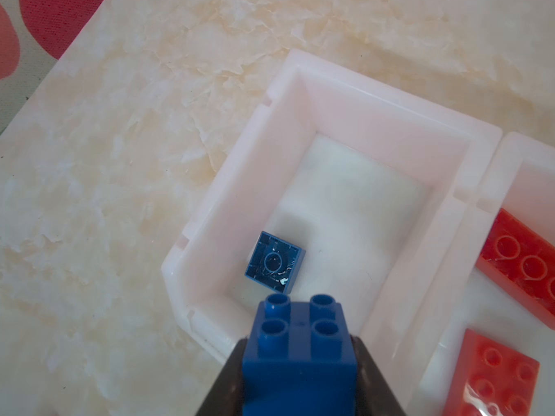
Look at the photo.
What's the z-distance of point 56,39 from the camera?
[a] 9 centimeters
[b] 14 centimeters
[c] 23 centimeters
[d] 39 centimeters
Answer: d
What's the depth of point 414,172 in this frame?
[a] 19 centimeters
[b] 28 centimeters
Answer: a
In this image, is point 362,305 over 30 centimeters away from the camera?
[a] No
[b] Yes
Answer: a
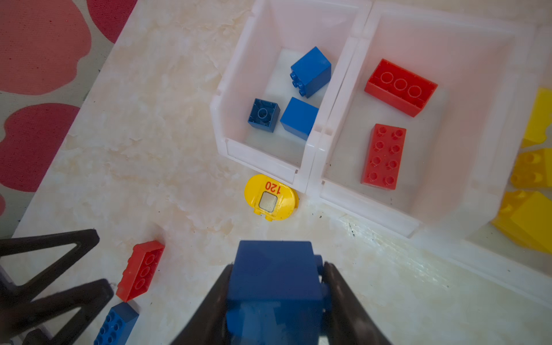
What's the z-distance of point 454,94 from the camera?
[a] 21 centimeters
[b] 14 centimeters
Answer: a
What's the depth of point 247,222 in this frame?
[a] 17 centimeters
[b] 26 centimeters
Answer: b
In this image, is point 423,139 over 40 centimeters away from the camera?
[a] Yes
[b] No
Answer: b
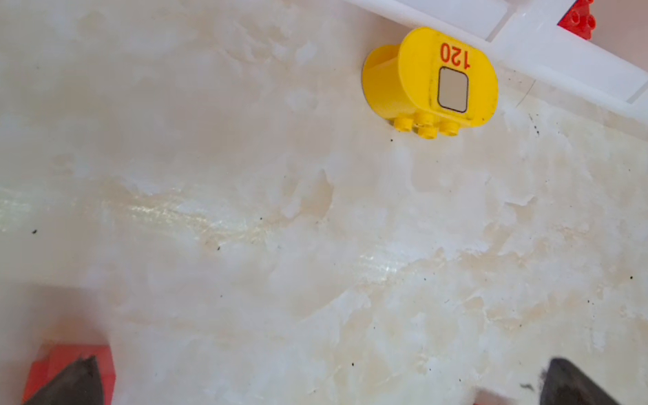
What's the z-distance of point 237,164 from the camera?
[a] 20 centimeters
[b] 31 centimeters
[c] 49 centimeters
Answer: a
What's the depth of point 621,390 in this frame?
[a] 33 centimeters
[b] 55 centimeters
Answer: a
In this image, is point 265,156 over 10 centimeters away from the camera?
[a] No
[b] Yes
Answer: b
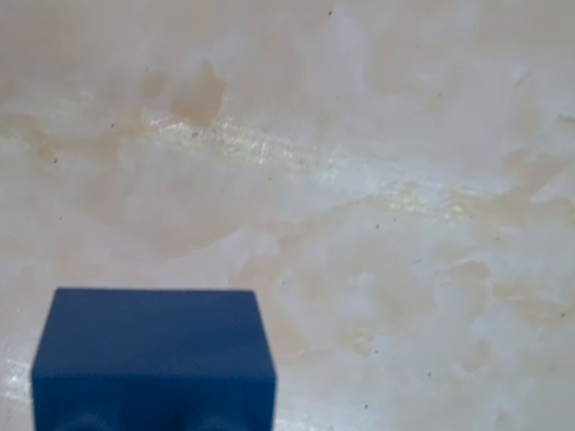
What's the z-distance of point 326,364 from the camera?
[a] 21 centimeters
[b] 91 centimeters
[c] 44 centimeters
[d] 190 centimeters
Answer: a
What's the depth of point 40,63 in this frame?
[a] 51 centimeters
[b] 16 centimeters
[c] 29 centimeters
[d] 90 centimeters
Answer: b
In this image, is point 482,46 over 14 centimeters away from the camera?
[a] No
[b] Yes
Answer: b
